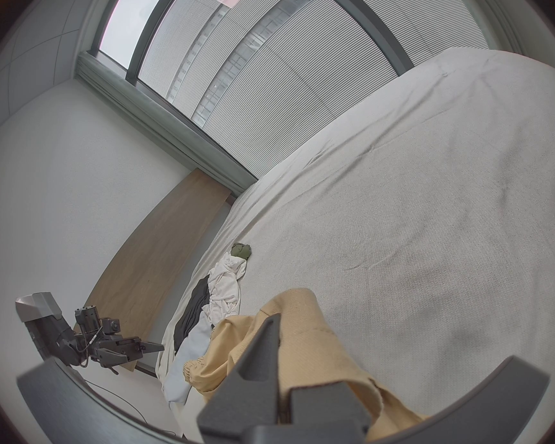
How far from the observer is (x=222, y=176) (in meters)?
1.38

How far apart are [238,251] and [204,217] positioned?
0.81 metres

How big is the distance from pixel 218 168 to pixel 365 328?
4.667 ft

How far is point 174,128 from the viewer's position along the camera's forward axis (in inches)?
42.77

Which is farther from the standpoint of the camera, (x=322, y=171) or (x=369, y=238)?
(x=322, y=171)

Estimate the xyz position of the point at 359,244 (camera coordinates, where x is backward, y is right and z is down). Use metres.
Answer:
(-0.245, 0.130, 0.035)

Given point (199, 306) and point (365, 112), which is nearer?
point (199, 306)

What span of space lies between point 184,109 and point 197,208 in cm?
88.3

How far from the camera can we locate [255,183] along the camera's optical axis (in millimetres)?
1361

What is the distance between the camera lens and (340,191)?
0.37 m

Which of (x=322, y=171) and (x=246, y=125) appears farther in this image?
(x=246, y=125)

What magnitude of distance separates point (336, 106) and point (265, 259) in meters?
1.11

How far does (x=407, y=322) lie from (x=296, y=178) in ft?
1.93

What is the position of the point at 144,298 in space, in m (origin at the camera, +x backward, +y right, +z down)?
(-0.729, -0.759, 0.422)

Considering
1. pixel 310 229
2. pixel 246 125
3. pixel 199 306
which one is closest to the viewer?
pixel 310 229

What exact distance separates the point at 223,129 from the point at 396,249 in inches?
57.07

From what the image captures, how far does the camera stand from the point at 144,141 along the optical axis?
116.6 centimetres

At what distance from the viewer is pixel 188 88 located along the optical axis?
3.403 ft

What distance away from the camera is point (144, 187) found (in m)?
1.05

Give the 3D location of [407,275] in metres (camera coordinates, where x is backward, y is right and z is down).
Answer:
(-0.158, 0.152, 0.062)

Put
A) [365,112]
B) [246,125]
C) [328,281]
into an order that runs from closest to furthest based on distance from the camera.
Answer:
[328,281], [365,112], [246,125]

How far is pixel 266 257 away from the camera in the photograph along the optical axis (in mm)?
451

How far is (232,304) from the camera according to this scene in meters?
0.40
